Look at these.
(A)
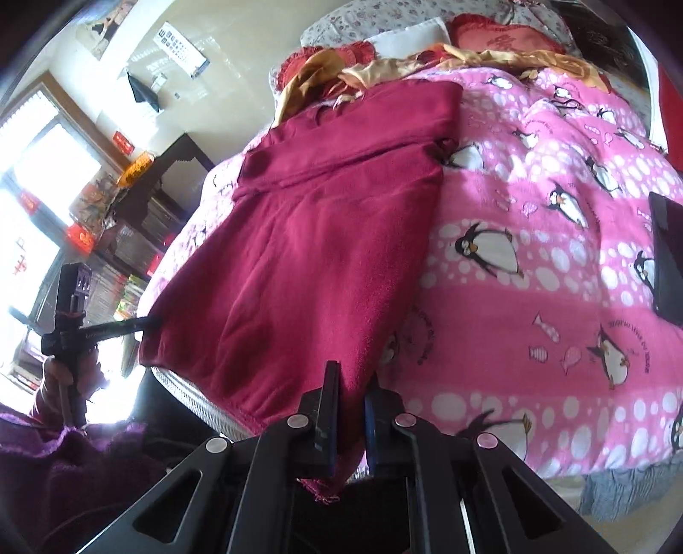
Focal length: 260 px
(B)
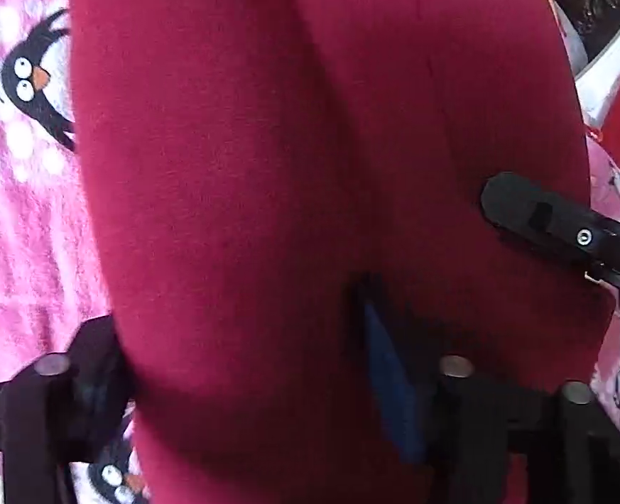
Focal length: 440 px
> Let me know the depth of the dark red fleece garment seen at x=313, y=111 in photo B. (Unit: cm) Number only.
10.2
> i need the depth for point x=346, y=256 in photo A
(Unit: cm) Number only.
21.8
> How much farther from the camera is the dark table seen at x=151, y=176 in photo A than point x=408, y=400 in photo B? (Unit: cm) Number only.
113.8
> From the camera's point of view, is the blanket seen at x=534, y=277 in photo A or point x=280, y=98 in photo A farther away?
point x=280, y=98 in photo A
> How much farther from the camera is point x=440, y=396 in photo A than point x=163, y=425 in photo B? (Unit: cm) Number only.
5.5
